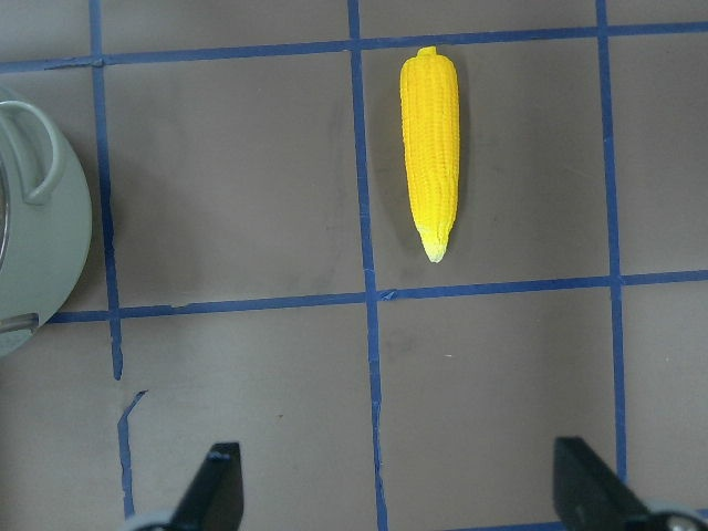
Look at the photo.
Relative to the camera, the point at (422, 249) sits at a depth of 48.9 centimeters.
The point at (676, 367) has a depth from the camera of 49.7 centimeters.
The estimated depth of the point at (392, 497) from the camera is 49.7 centimeters.
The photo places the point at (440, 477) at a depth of 49.7 centimeters.
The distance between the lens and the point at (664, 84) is 48.7 centimeters.
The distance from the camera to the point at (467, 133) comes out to 48.6 centimeters.
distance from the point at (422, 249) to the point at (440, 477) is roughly 22.1 centimeters
